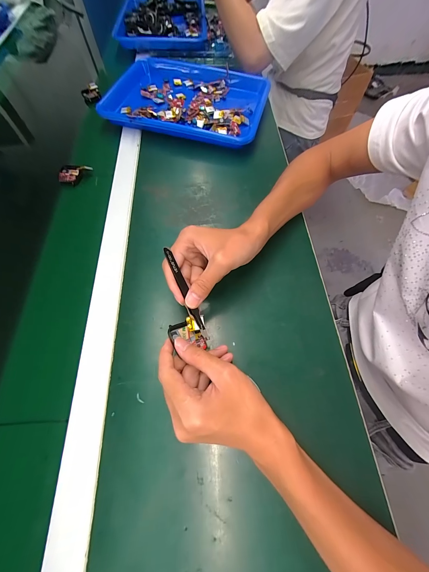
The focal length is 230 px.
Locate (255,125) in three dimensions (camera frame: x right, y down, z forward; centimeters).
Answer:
(8.6, -33.5, 47.3)

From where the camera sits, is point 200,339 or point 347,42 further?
point 347,42

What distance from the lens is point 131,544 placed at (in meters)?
0.216

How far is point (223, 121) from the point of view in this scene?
1.546 feet

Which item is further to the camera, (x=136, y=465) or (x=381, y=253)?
(x=381, y=253)

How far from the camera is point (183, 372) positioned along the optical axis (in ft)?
0.815

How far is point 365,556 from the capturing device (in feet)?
0.567

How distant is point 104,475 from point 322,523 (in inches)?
8.30

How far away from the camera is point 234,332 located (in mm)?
306

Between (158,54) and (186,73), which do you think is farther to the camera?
(158,54)

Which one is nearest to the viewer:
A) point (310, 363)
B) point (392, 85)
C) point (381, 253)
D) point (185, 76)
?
point (310, 363)

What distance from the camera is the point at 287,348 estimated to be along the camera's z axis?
29.7 cm

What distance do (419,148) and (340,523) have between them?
14.58 inches

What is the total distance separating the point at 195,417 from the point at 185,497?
0.115 meters

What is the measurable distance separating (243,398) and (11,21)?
128.4 centimetres

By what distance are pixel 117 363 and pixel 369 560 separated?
0.288m

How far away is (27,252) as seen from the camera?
1.765 metres

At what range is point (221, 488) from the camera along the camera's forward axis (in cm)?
23.6

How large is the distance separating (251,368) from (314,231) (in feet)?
3.903

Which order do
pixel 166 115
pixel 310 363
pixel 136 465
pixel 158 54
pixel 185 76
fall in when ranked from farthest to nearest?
pixel 158 54, pixel 185 76, pixel 166 115, pixel 310 363, pixel 136 465

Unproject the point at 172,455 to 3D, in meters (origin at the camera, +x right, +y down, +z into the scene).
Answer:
(-0.046, 0.184, 0.246)

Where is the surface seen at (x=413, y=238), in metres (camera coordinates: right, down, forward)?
(0.230, -0.055, 0.263)

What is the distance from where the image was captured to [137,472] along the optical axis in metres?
0.238
